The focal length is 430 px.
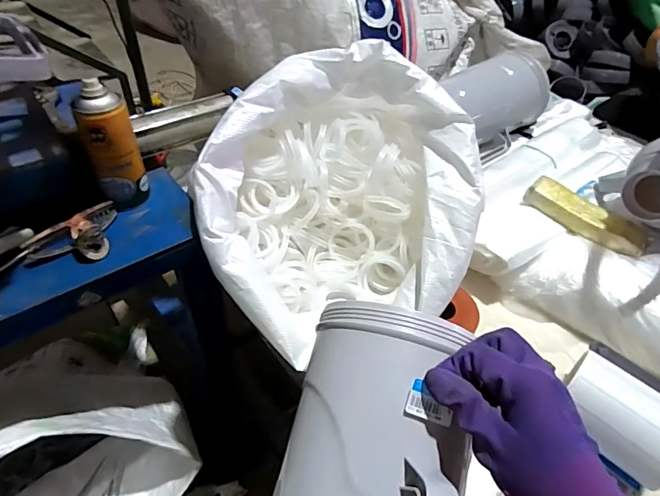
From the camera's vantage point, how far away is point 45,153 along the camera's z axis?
0.540 meters

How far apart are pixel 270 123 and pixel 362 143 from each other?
13.0 cm

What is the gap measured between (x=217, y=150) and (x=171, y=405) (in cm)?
58.1

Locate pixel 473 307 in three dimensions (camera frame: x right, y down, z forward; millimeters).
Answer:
(188, 76, 564)

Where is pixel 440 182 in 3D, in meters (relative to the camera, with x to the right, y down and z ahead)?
(0.135, -0.081, 0.517)

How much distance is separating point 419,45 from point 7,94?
701 millimetres

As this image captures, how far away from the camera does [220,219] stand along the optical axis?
488 millimetres

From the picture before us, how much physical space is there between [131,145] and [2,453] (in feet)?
1.439

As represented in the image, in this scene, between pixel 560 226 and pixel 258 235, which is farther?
pixel 560 226

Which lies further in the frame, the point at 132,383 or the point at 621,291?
the point at 132,383

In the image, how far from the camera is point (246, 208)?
563 mm

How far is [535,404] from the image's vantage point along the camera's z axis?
26.9 cm

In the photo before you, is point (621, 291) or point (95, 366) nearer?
point (621, 291)

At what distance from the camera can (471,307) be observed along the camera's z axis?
0.565 meters

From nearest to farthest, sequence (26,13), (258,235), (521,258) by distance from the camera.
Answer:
(258,235)
(521,258)
(26,13)

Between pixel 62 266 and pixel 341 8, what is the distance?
0.598 m

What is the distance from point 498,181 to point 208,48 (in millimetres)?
569

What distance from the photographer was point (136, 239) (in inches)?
23.81

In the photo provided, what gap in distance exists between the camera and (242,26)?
702 mm

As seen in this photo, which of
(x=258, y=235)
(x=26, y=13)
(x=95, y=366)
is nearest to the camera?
(x=258, y=235)

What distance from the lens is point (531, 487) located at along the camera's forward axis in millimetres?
259

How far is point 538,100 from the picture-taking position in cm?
81.6

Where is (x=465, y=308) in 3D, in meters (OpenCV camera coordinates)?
(0.179, 0.078, 0.565)
